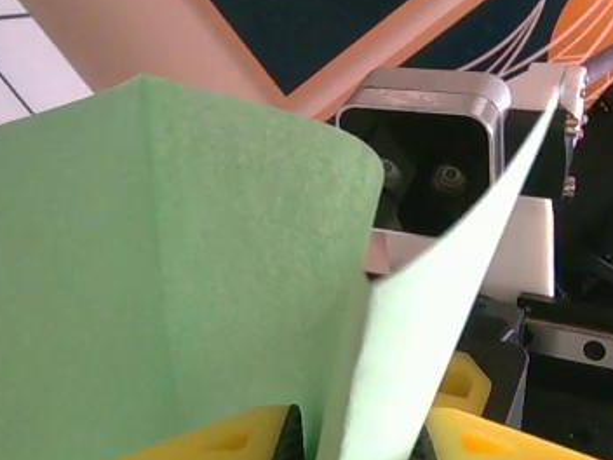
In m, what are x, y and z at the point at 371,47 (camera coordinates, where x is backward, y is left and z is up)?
(-0.635, -0.061, 0.171)

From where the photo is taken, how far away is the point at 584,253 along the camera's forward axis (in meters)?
0.249

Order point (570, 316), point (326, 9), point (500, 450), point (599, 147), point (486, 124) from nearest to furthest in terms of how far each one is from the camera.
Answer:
point (500, 450) → point (486, 124) → point (570, 316) → point (599, 147) → point (326, 9)

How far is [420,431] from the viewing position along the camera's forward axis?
0.085m

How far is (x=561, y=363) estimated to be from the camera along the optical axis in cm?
19.5

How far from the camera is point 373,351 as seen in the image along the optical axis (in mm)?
70

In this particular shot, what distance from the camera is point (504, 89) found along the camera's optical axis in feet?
0.564

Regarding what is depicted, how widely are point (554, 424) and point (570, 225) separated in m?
0.083

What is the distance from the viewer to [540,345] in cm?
19.6

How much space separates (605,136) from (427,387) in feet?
0.631

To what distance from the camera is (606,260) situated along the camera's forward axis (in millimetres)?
248

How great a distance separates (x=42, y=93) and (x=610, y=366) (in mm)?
480

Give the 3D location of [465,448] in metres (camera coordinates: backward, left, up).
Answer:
(-0.078, -0.018, -0.024)

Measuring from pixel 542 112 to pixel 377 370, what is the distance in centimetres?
12.1

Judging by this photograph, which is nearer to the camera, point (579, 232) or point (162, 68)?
point (579, 232)

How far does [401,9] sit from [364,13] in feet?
0.112

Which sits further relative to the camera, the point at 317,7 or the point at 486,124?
the point at 317,7

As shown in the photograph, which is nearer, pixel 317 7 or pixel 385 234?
pixel 385 234

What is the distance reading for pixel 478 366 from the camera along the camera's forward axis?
170 mm

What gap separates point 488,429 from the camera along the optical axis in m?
0.082

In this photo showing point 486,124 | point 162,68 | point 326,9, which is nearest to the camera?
point 486,124

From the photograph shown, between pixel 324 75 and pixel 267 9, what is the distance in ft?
0.269

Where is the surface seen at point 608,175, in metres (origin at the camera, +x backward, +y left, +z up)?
(-0.241, -0.109, 0.020)
